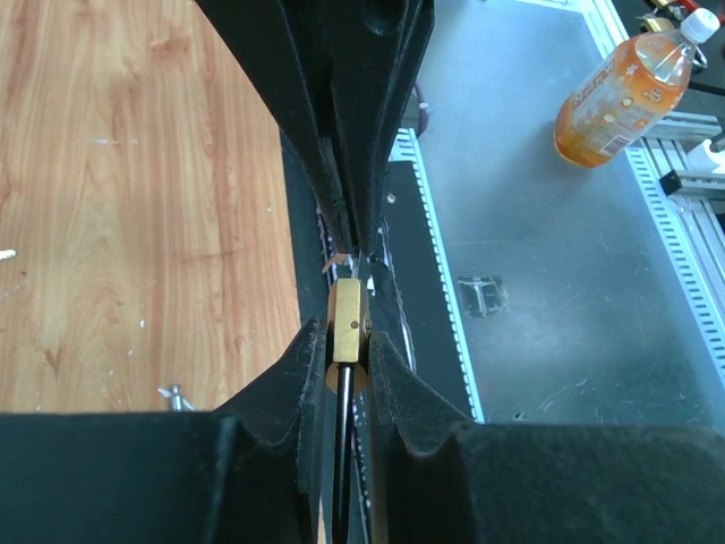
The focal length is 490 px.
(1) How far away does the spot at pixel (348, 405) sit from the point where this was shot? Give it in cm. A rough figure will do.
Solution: 13 cm, roughly.
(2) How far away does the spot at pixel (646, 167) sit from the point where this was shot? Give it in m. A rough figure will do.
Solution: Looks like 0.72 m.
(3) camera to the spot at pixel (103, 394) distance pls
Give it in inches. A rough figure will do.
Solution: Roughly 15 in.
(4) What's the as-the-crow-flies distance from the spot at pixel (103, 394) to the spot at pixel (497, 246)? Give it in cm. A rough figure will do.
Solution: Straight line: 43 cm.
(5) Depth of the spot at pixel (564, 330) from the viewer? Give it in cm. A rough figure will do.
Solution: It's 55 cm away.
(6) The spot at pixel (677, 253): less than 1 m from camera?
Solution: yes
